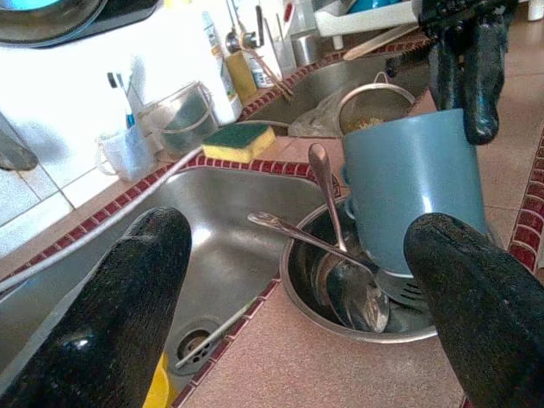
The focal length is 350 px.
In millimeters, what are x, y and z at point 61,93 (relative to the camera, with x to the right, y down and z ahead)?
(-310, -163, 507)

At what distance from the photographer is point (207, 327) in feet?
1.553

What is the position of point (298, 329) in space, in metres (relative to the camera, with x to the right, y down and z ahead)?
(0.018, 0.088, 0.243)

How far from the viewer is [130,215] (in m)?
0.509

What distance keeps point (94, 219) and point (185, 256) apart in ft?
1.503

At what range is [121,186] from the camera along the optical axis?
1.827 feet

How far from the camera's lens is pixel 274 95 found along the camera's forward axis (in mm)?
741

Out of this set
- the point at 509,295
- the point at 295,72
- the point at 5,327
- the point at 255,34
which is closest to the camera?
the point at 509,295

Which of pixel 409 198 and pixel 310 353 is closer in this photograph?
pixel 409 198

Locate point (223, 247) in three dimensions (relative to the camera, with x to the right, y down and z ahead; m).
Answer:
(-0.082, 0.073, 0.586)

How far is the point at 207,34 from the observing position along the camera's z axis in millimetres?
575

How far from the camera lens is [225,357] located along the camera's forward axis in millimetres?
243

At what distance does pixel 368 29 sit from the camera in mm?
781

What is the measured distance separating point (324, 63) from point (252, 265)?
0.552 metres

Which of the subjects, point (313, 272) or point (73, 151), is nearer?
point (313, 272)

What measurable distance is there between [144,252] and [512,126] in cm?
42.0

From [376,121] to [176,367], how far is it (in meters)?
0.623

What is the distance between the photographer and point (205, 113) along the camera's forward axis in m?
0.567

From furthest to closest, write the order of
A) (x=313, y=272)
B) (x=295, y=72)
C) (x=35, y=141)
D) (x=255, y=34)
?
(x=295, y=72)
(x=255, y=34)
(x=35, y=141)
(x=313, y=272)

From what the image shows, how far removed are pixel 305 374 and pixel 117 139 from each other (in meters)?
0.445

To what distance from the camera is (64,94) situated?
1.673 ft

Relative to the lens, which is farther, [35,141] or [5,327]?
[35,141]
